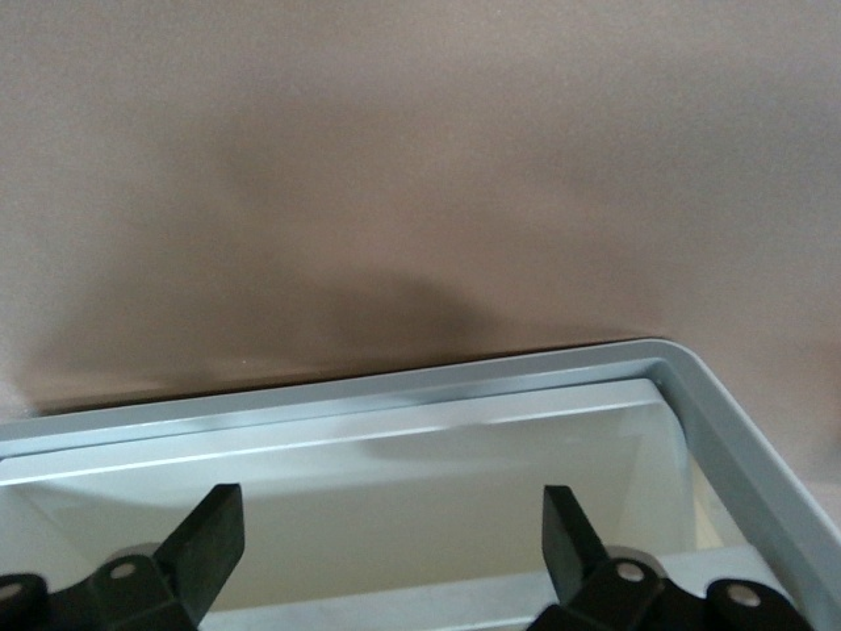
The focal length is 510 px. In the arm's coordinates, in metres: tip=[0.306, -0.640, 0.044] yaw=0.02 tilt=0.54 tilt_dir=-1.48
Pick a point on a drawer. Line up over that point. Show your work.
Drawer: pixel (394, 395)
Spot straight below the gripper: (392, 445)
Gap right in the image ≈ 0.001 m
Gap up in the image ≈ 0.014 m
Image right, in the arm's axes = (cos(yaw), sin(yaw)) = (cos(0.02), sin(0.02)) = (1.000, 0.020)
Image up, in the arm's axes = (-sin(yaw), cos(yaw)) = (-0.020, 1.000)
Move = gap right × image right + gap up × image up = 0.001 × (1.000, 0.020) + 0.014 × (-0.020, 1.000) = (0.001, 0.014) m
Target = tip + move = (0.306, -0.640) + (0.001, 0.014) = (0.307, -0.626) m
Length of the move = √(0.001² + 0.014²) = 0.014 m
Lined up before the move (within 0.02 m)? 0.014 < 0.02, so yes
